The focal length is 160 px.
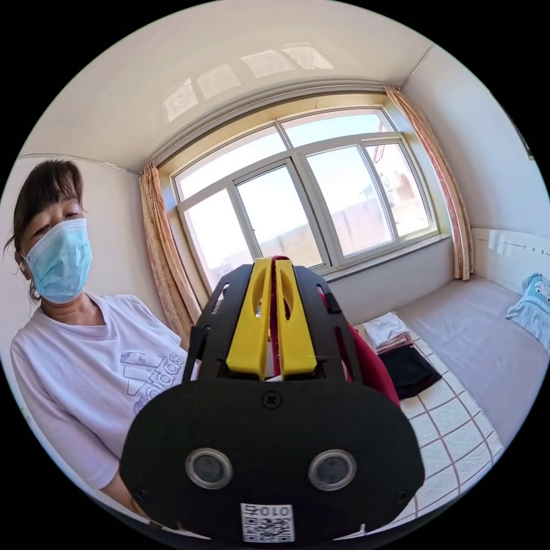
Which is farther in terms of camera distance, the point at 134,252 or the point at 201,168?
the point at 201,168

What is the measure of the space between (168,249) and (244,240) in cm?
90.0

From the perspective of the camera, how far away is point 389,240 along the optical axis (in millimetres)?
1600

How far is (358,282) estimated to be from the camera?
1503 millimetres

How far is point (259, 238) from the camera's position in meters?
1.829

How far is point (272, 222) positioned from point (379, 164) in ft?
5.168

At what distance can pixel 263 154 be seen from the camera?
161.4 cm

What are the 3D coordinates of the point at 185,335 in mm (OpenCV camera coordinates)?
(-1015, 627, 1589)

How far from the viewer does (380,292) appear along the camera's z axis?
1475 millimetres

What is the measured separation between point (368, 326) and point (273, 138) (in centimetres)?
234.6

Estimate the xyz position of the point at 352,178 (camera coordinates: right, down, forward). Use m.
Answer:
(0.894, -1.173, 1.515)

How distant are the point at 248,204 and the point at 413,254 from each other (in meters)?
1.966

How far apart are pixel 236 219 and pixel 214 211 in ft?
1.112

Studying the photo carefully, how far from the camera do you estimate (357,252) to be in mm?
1679

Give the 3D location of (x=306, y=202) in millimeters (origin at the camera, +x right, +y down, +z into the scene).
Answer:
(340, -855, 1637)

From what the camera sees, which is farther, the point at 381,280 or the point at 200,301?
the point at 200,301

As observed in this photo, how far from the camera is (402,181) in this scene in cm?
142.7

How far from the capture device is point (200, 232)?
194.0 centimetres

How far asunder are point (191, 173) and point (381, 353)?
9.713 feet

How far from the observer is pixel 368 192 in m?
1.522
